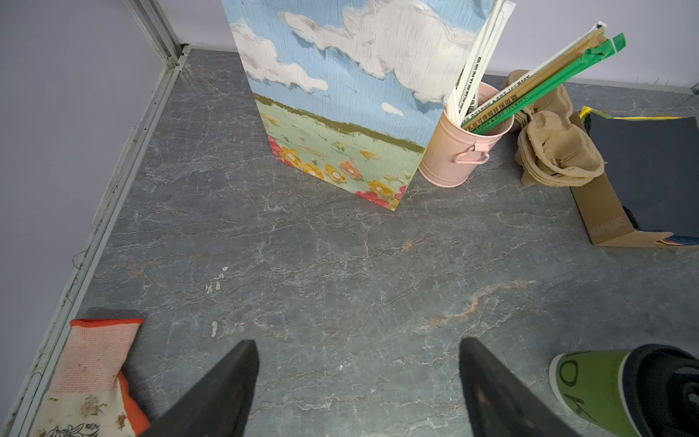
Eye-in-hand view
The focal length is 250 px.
Fingertips: closer than 0.1 m to the green paper cup? Yes or no?
no
Is the pink bucket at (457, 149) positioned to the left or right of the gripper in this frame?
right
Which one, up or down in the camera frame, makes the tool point straight at the pink bucket?
up
